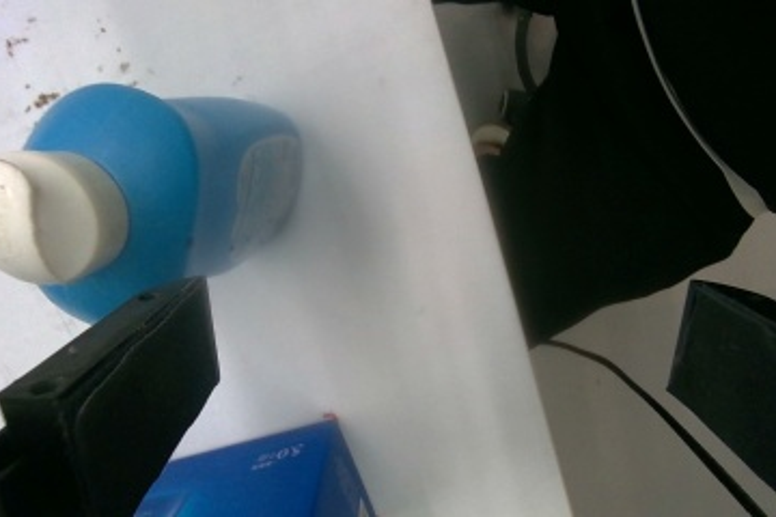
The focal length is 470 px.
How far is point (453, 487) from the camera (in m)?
0.35
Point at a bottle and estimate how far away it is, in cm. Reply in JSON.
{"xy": [145, 188], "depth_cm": 12.8}
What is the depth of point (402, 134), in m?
0.29
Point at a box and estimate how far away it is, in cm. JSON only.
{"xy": [285, 474], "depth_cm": 28.6}
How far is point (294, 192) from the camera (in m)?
0.28
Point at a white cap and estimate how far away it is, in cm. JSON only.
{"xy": [44, 201], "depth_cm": 10.3}
